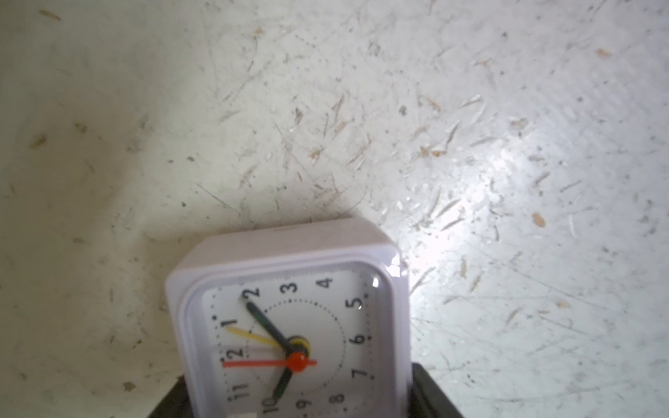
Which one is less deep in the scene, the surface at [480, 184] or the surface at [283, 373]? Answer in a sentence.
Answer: In the depth comparison of the surface at [480, 184] and the surface at [283, 373], the closer one is the surface at [283, 373].
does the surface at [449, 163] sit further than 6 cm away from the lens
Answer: Yes.
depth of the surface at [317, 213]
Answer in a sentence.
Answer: From the viewpoint of this photo, the surface at [317, 213] is 9.9 cm away.
